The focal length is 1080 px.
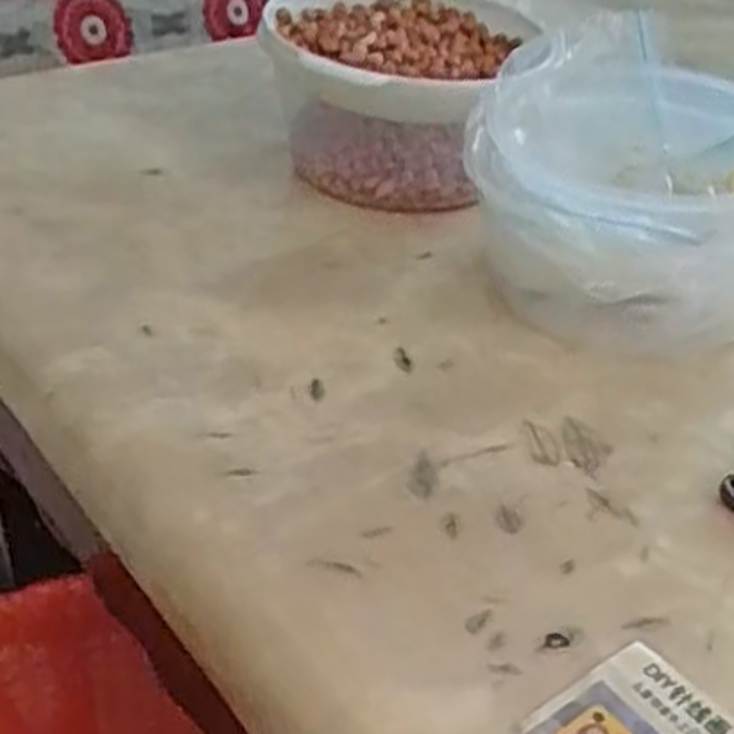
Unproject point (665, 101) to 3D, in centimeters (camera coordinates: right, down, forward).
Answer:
(20.8, -18.5, 75.1)

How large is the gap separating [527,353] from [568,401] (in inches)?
2.26

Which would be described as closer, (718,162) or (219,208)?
(718,162)

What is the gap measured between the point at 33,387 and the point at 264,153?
1.039 feet

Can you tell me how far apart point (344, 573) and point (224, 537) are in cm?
6.4

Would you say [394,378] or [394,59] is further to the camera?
[394,59]

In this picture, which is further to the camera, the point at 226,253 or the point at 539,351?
the point at 226,253

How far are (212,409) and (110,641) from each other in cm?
35.8

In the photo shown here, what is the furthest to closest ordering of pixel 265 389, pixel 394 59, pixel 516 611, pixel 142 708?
pixel 142 708 → pixel 394 59 → pixel 265 389 → pixel 516 611

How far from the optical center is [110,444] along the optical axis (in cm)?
58.6

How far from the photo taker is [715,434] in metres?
0.611

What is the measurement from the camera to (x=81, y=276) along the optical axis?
2.401 feet

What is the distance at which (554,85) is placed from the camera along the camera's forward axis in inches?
29.59

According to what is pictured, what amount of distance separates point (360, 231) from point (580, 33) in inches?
8.25

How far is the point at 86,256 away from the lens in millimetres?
737

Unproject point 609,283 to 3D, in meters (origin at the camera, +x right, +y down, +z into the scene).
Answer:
(0.153, -0.052, 0.678)

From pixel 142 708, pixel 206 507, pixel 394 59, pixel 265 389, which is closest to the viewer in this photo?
pixel 206 507

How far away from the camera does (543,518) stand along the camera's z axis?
0.543 meters

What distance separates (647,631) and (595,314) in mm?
249

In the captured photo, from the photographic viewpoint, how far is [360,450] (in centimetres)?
58.5

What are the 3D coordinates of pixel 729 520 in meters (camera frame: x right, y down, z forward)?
(0.184, 0.078, 0.545)

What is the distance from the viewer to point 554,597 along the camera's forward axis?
498 millimetres

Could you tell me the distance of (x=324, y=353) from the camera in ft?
2.144
